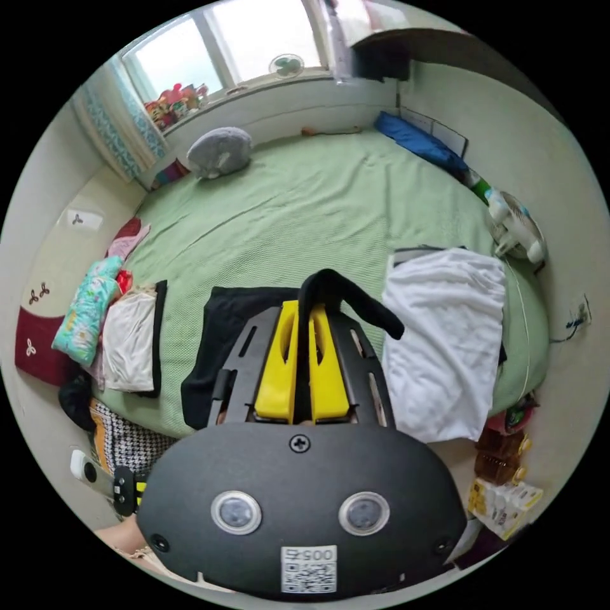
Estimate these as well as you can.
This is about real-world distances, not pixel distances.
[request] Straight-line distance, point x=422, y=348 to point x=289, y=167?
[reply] Approximately 89.4 cm.
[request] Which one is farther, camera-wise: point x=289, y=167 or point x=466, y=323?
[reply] Point x=289, y=167 is farther.
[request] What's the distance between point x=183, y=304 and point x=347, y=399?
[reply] Roughly 56.9 cm in a straight line.
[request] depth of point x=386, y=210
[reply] 46.3 cm, roughly.
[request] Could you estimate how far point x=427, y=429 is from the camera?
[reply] 21.8 cm or so.
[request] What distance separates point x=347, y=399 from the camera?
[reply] 6.4 cm.
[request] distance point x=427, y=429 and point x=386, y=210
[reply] Looks like 56.2 cm.
